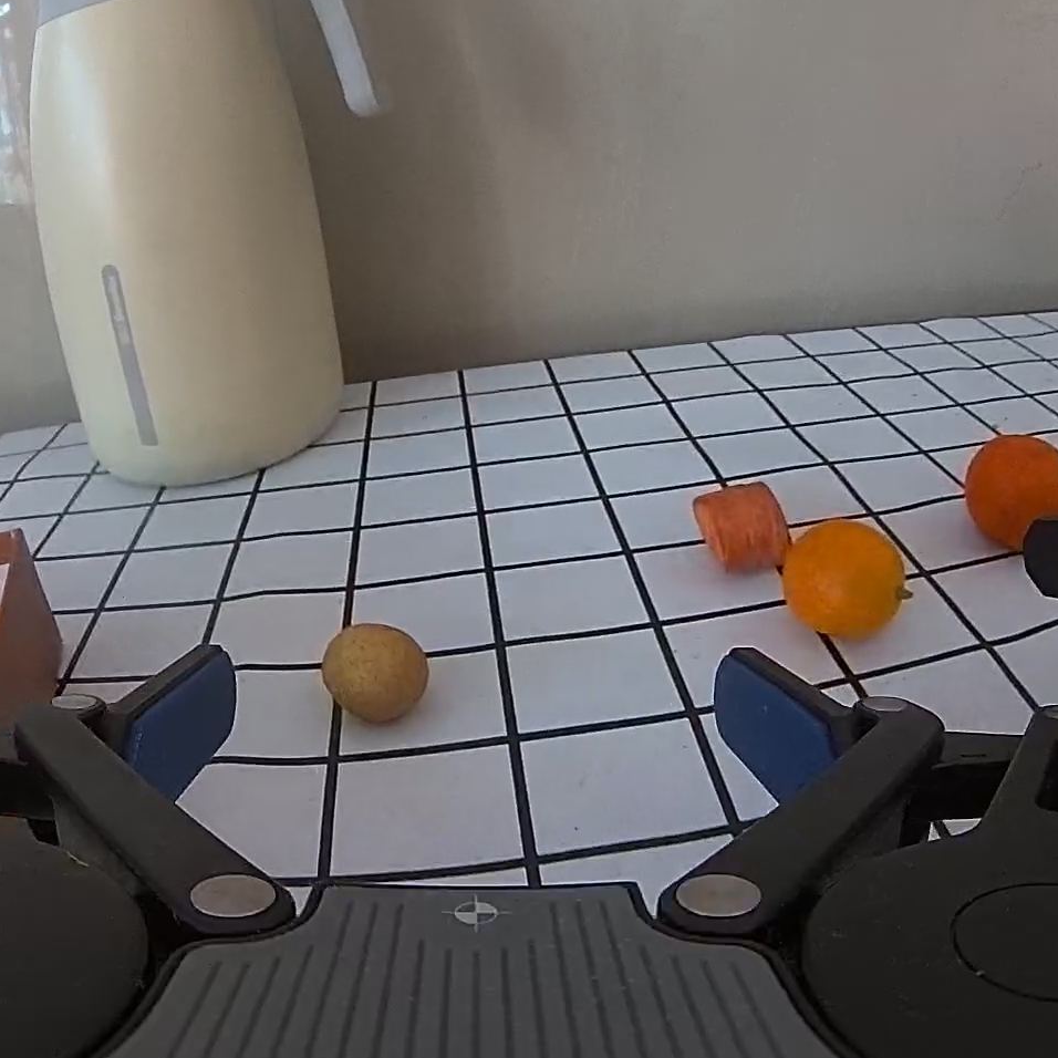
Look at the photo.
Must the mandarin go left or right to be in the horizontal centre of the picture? left
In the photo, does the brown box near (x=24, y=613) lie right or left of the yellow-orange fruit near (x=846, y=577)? left
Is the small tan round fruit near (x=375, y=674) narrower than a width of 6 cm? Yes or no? Yes.
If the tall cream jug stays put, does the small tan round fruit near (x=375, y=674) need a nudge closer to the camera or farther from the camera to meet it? farther
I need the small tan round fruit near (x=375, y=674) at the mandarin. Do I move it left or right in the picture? right
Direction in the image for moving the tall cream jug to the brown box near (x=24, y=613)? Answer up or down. down
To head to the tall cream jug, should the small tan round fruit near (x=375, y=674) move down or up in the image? up
